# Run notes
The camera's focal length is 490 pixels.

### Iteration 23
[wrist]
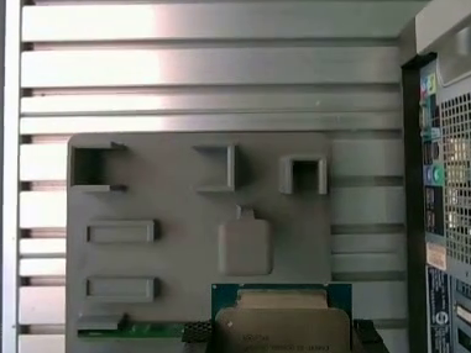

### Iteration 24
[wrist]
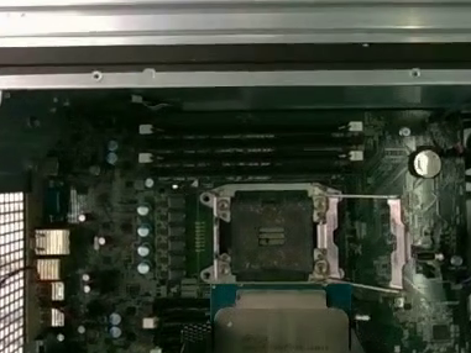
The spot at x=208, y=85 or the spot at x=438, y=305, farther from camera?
the spot at x=438, y=305

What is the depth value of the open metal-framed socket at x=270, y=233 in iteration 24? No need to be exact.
36 centimeters

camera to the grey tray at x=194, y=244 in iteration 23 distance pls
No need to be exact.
41 centimeters

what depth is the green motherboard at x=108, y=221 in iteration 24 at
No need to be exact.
36 centimeters

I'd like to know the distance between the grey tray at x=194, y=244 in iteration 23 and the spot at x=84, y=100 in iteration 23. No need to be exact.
15 centimeters

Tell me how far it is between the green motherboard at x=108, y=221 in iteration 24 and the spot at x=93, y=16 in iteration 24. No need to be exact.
16 centimeters

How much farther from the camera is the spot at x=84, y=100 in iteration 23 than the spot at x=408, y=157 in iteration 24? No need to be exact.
6 centimeters

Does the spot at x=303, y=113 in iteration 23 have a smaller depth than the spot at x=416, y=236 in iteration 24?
no

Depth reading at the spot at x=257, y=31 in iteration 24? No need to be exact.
38 centimeters

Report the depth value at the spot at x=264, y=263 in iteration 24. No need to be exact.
35 centimeters

